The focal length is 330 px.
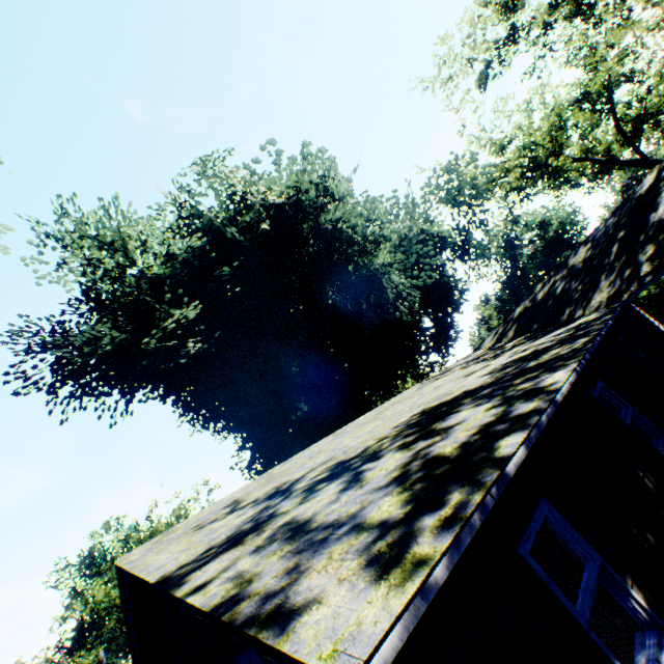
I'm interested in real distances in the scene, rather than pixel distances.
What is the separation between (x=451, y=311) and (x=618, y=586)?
21016 millimetres

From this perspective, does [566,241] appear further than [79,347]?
Yes

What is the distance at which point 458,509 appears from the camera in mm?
1999

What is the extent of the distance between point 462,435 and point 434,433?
69 centimetres

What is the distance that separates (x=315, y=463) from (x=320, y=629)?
15.6ft

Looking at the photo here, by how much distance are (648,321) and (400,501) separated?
729 inches

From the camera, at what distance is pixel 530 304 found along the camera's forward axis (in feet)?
44.5

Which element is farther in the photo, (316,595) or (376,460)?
(376,460)

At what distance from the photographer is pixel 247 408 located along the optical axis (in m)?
18.6

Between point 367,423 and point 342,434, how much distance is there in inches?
31.3

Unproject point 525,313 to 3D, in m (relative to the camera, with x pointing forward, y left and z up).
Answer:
(13.42, -7.82, 0.73)

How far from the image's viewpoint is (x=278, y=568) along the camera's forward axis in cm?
240

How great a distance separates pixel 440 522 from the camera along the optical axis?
1.95 metres

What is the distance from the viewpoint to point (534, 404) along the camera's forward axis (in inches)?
132

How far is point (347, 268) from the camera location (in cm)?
1703

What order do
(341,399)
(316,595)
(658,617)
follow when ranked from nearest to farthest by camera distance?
1. (316,595)
2. (658,617)
3. (341,399)

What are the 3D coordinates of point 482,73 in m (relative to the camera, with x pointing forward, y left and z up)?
(18.91, -8.60, 14.74)

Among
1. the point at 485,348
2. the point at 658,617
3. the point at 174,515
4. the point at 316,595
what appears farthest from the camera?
the point at 174,515

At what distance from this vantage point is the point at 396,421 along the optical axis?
644cm

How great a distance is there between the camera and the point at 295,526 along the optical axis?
3145mm

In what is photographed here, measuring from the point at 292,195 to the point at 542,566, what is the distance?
17797 mm

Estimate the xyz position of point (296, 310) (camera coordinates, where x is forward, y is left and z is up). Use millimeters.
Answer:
(15812, 1705, 1013)

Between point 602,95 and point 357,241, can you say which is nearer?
point 357,241
